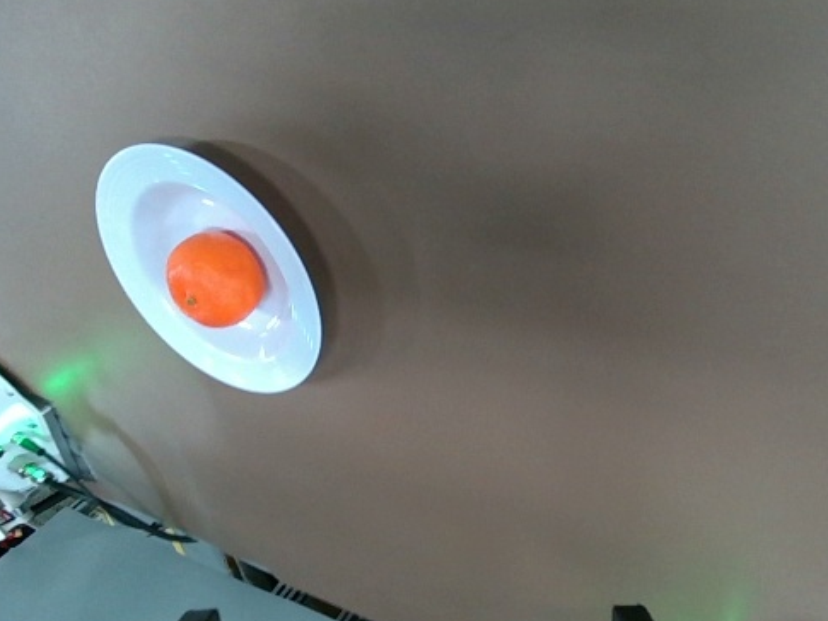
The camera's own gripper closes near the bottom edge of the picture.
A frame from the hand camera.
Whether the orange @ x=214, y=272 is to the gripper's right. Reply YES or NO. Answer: NO.
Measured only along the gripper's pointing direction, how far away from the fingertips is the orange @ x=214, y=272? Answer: 0.340 m.
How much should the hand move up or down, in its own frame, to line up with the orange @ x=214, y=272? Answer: Up 0.099 m.
